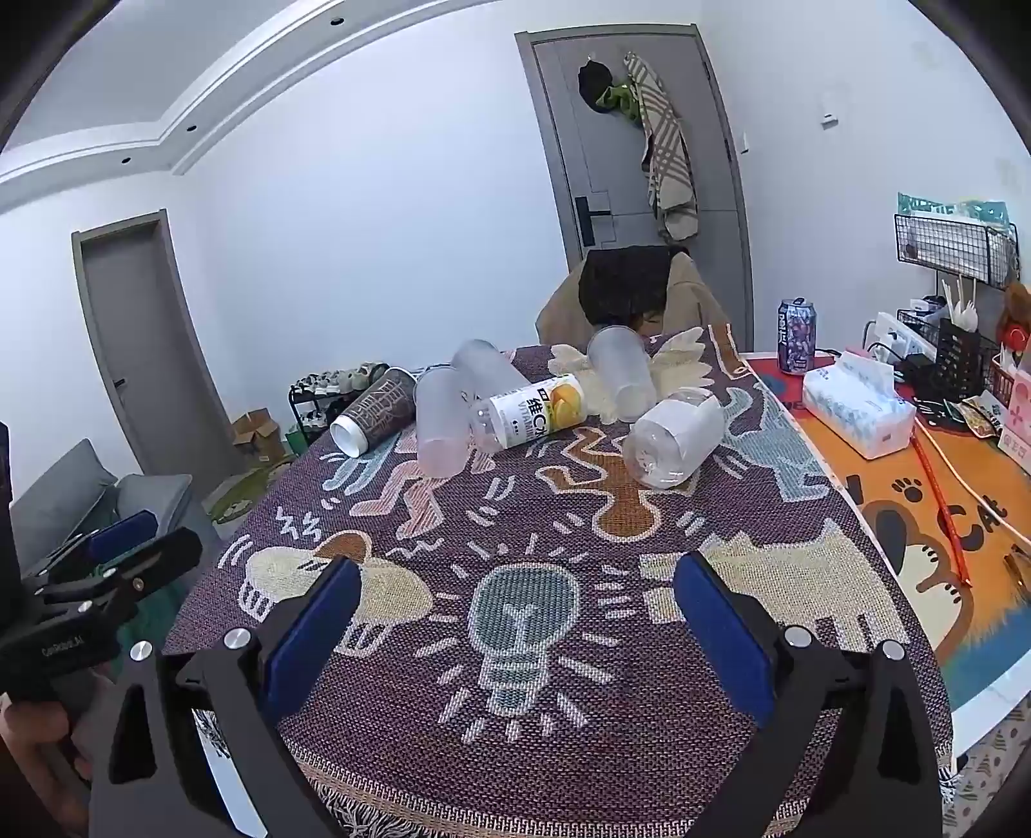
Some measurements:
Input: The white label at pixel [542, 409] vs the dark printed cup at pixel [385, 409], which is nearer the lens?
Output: white label
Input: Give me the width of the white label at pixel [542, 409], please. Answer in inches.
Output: 2.4
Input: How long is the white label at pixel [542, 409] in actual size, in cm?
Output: 10.9
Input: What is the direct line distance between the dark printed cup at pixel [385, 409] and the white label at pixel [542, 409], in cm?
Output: 23.4
